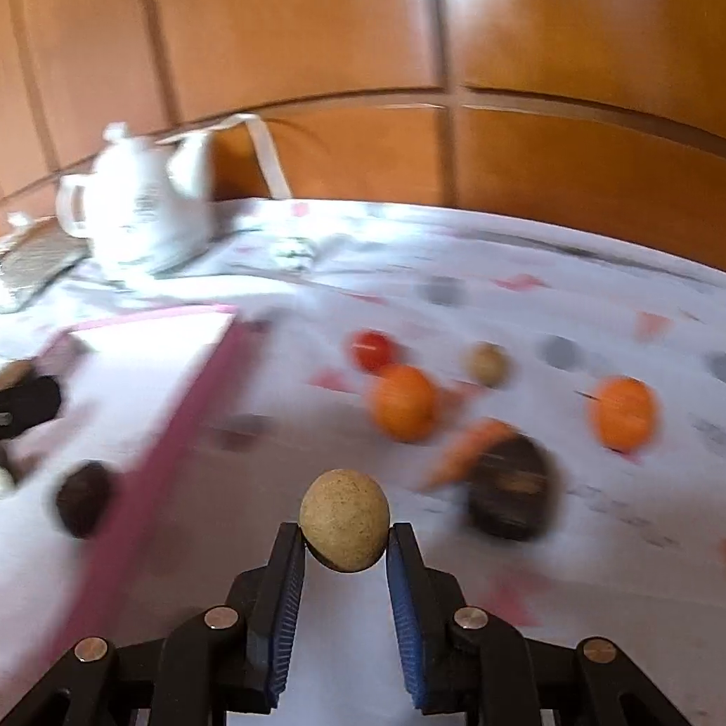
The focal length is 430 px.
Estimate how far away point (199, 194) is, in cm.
42.7
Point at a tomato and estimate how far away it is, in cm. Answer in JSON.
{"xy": [374, 348], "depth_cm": 26.0}
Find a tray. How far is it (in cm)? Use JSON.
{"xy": [185, 436], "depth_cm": 24.1}
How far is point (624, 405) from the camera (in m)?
0.19
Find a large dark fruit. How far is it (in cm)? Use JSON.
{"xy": [511, 484], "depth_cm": 17.6}
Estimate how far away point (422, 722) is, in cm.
12.7
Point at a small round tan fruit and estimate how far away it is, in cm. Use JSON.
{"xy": [344, 519], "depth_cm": 11.1}
